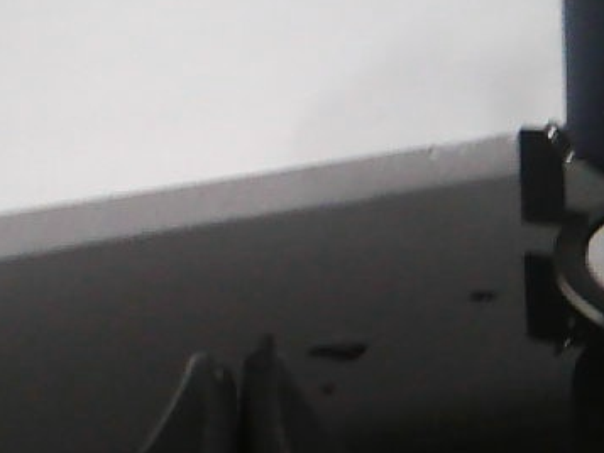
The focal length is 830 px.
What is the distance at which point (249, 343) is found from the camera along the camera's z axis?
14.18 inches

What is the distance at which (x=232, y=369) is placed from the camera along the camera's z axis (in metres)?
0.341

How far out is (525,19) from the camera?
1.909 ft

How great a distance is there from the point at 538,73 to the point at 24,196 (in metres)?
0.369

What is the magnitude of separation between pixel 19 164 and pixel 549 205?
33.6 centimetres

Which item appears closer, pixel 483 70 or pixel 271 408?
pixel 271 408

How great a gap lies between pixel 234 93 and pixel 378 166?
0.109m

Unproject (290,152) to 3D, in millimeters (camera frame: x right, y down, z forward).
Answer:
(-8, -52, 580)

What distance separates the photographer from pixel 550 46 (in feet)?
1.945

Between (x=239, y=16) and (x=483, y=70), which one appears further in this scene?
(x=483, y=70)

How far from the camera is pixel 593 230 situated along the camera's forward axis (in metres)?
0.401

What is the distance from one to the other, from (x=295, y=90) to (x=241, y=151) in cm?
5.6

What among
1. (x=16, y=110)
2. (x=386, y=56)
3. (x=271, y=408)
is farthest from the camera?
(x=386, y=56)

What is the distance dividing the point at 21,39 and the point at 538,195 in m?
0.328

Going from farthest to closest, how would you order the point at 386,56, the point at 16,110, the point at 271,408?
the point at 386,56, the point at 16,110, the point at 271,408

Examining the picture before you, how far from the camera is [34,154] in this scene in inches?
21.33

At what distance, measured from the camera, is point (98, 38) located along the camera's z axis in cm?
52.4

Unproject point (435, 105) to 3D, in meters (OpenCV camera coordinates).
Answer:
(0.094, -0.086, 0.591)

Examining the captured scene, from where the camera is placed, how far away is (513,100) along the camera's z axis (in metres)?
0.602

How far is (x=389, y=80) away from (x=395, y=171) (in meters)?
0.070

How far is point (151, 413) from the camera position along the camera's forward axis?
31.6 cm

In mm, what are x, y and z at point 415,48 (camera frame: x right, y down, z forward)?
(78, -123, 573)
